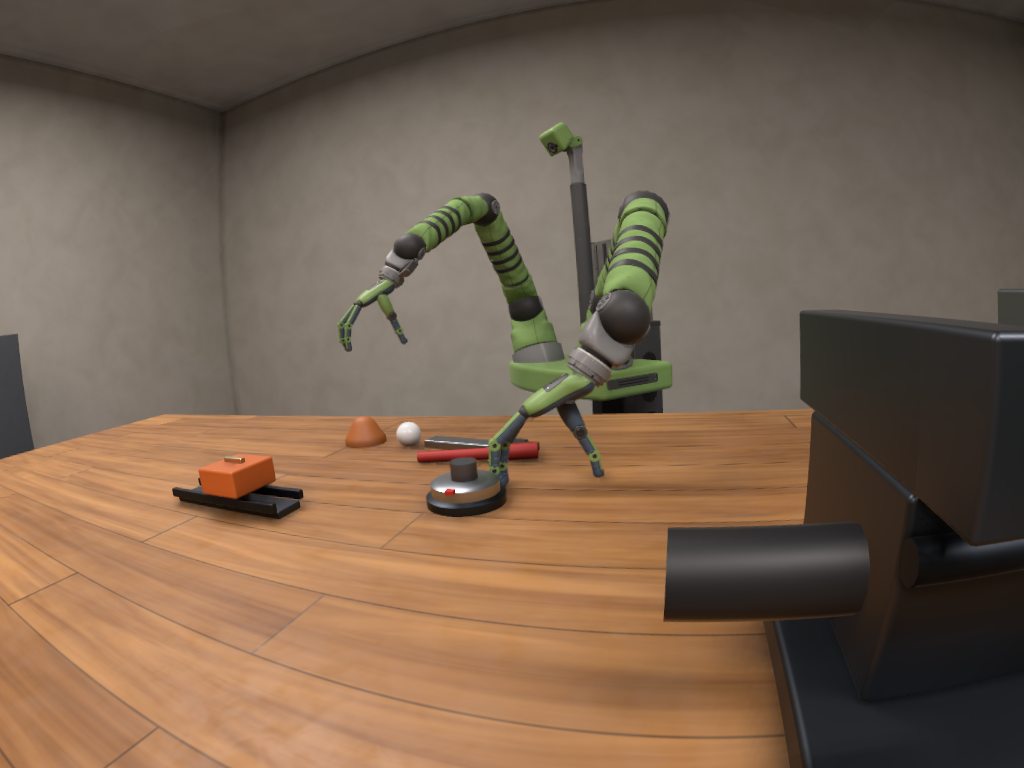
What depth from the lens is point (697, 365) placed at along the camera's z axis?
355.5cm

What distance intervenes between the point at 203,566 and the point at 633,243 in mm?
749

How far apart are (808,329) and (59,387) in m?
4.542

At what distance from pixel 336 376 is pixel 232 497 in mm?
4000

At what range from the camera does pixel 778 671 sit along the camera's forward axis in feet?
0.891

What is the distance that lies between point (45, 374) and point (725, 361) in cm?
510.8

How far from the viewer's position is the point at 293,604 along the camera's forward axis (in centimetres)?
43.1

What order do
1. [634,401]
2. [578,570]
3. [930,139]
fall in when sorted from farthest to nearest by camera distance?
[930,139], [634,401], [578,570]

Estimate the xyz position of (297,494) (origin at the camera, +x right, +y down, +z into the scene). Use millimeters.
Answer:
(-308, 159, 691)

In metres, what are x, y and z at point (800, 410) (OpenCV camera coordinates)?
(0.646, 0.059, 1.040)

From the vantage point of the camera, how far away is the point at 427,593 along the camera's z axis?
45.4 centimetres

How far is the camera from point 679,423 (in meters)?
1.037

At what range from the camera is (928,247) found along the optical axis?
287.4 centimetres

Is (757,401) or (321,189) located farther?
(321,189)

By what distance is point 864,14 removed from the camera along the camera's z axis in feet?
8.730

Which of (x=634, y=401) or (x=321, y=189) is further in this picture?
(x=321, y=189)

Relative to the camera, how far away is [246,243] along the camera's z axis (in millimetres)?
4571

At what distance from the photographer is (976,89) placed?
96.86 inches

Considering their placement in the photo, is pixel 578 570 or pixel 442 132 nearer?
pixel 578 570

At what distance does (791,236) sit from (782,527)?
3698 millimetres

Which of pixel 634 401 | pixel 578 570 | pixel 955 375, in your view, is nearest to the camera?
pixel 955 375

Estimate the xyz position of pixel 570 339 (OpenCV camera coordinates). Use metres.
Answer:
(0.431, -0.328, 3.800)

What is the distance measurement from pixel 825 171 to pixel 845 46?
1108 mm
